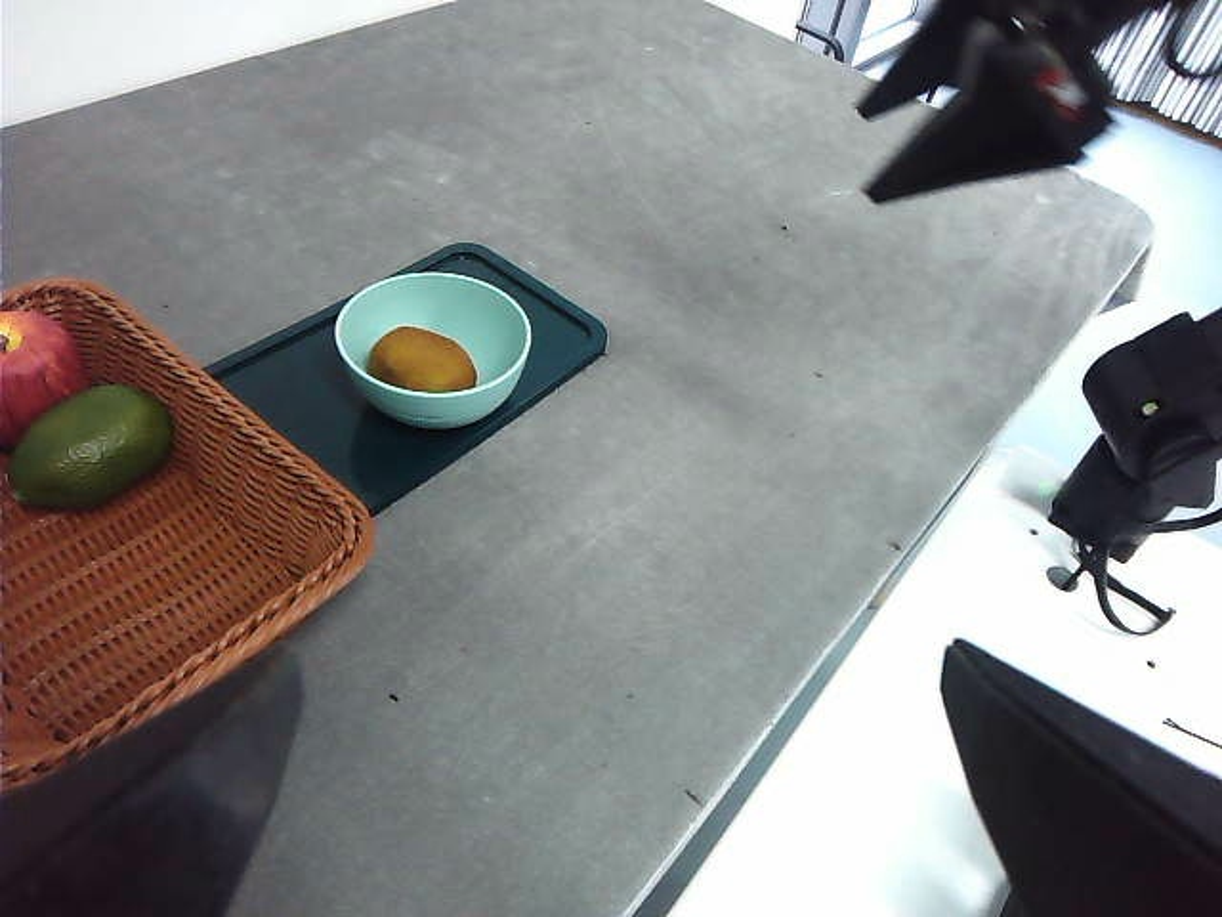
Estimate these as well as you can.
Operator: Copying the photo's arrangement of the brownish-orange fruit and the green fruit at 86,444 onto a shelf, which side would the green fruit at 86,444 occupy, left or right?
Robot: left
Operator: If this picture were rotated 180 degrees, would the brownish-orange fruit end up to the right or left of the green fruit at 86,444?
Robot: left
